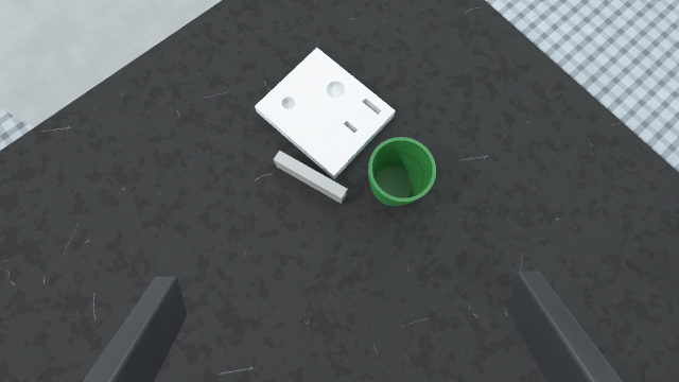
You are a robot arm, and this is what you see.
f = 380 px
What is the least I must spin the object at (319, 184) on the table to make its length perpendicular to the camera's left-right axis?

63°

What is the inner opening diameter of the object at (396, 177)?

4.4 cm

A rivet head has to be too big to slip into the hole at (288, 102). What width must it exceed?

1.2 cm

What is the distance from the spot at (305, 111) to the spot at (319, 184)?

6.8 cm

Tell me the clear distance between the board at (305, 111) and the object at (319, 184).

0.6 cm

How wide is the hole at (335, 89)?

1.6 cm

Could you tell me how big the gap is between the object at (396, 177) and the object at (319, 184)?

1.8 cm

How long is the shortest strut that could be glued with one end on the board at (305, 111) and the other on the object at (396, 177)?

1.9 cm

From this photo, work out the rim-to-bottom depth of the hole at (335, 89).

0.6 cm

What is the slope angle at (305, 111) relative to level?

0°

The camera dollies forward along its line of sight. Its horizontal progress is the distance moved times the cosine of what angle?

76°

